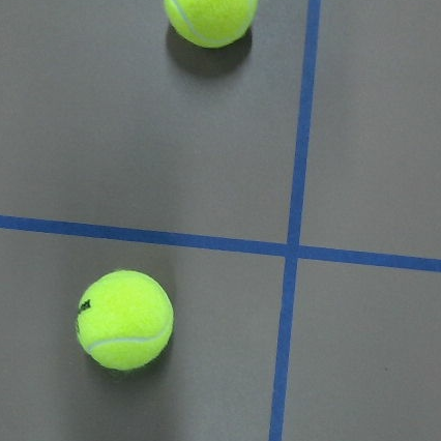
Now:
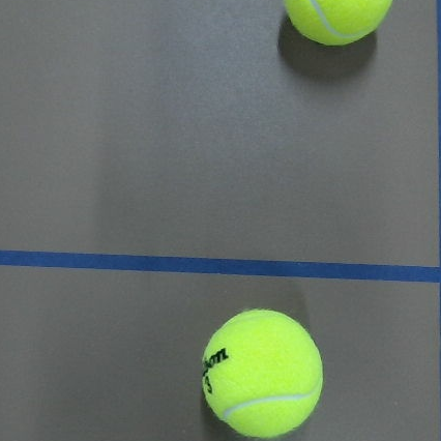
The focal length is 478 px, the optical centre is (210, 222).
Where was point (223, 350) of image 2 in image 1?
[88, 301]
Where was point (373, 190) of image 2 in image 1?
[237, 175]
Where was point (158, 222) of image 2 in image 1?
[55, 192]
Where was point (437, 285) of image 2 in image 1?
[283, 258]
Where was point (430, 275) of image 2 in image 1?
[277, 250]
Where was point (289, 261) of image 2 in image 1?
[163, 231]
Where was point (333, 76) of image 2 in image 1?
[213, 73]
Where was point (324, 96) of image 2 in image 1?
[203, 91]
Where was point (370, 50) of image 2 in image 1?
[246, 51]
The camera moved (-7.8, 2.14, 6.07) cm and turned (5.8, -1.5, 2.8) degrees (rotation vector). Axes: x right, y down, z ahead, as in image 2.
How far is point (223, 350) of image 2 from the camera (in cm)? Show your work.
Same point in image 1: (88, 301)
Lens distortion: small
Without the rotation = (88, 301) rotated by (-5.8, 1.5, -2.8) degrees = (104, 357)
Parallax in x = 104 - 223 = -119 px
Pixels from centre = 104 - 210 = -106 px
Depth = (focal length * move right - pixels from centre * move ahead) / parallax = (478 * (-7.8) - (-106) * 6.07) / (-119) = (-3728.4 - (-643.42)) / (-119) = -3084.98 / (-119) = 25.9 cm
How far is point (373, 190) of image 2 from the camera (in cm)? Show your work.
Same point in image 1: (237, 175)
Lens distortion: small
Without the rotation = (237, 175) rotated by (-5.8, 1.5, -2.8) degrees = (248, 222)
Parallax in x = 248 - 373 = -125 px
Pixels from centre = 248 - 210 = 38 px
Depth = (focal length * move right - pixels from centre * move ahead) / parallax = (478 * (-7.8) - 38 * 6.07) / (-125) = (-3728.4 - 230.66) / (-125) = -3959.06 / (-125) = 31.7 cm
